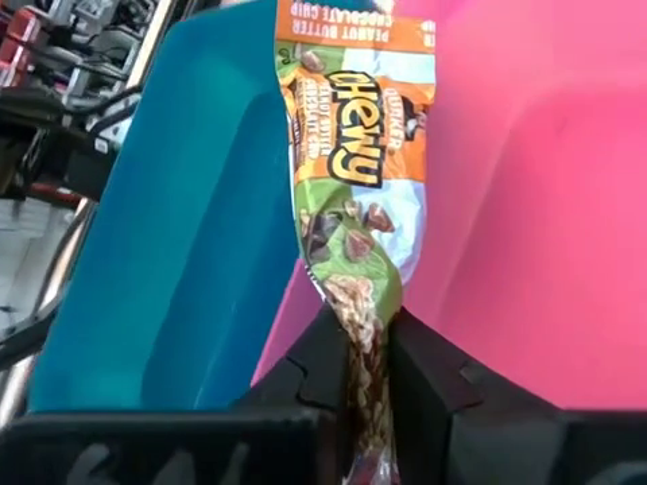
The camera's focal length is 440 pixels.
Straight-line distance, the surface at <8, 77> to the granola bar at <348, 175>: 1893 mm.
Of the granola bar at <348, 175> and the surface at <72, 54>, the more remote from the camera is the surface at <72, 54>.
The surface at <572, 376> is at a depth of 127 mm.
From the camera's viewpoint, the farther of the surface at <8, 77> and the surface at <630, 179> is the surface at <8, 77>.
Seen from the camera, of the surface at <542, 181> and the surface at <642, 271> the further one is the surface at <542, 181>.
